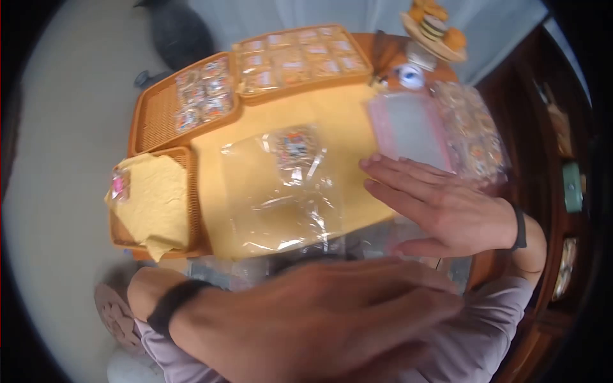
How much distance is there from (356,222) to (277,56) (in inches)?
17.98

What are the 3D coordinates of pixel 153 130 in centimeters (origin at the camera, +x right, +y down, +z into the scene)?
(-43.3, -16.1, 43.6)

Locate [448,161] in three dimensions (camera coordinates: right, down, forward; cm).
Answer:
(37.4, -6.1, 39.3)

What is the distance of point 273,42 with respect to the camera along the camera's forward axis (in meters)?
0.445

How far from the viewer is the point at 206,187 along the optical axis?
41.2 centimetres

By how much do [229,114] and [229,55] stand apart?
0.673 feet

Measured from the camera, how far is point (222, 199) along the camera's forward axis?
0.408m

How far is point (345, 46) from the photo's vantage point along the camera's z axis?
437 mm

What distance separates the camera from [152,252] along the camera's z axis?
335mm

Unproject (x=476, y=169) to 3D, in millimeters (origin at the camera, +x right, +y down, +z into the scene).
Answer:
(420, -38, 332)

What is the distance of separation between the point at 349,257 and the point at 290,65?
0.533m

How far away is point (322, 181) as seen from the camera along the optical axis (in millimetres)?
407

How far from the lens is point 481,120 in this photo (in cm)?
33.0

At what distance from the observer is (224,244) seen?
397 mm

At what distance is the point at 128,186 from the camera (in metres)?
0.404
